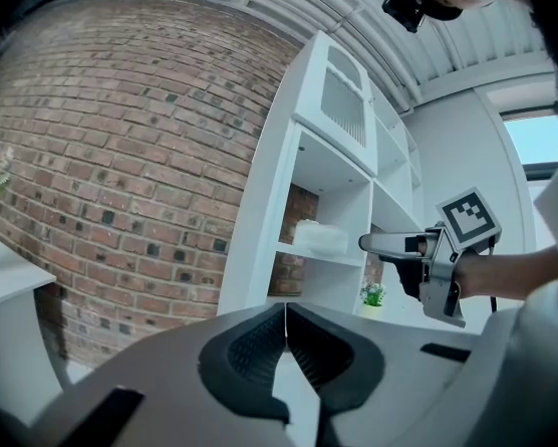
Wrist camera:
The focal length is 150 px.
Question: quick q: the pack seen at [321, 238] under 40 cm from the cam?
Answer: yep

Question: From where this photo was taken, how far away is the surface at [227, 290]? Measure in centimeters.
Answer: The camera is 34 cm from the surface at [227, 290].

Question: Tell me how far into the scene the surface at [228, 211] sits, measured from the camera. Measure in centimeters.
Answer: The camera is 50 cm from the surface at [228, 211].

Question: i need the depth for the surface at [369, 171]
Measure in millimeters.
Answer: Approximately 371 mm.

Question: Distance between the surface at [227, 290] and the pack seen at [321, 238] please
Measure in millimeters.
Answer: I get 255 mm.

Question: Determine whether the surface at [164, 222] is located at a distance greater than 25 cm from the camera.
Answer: yep

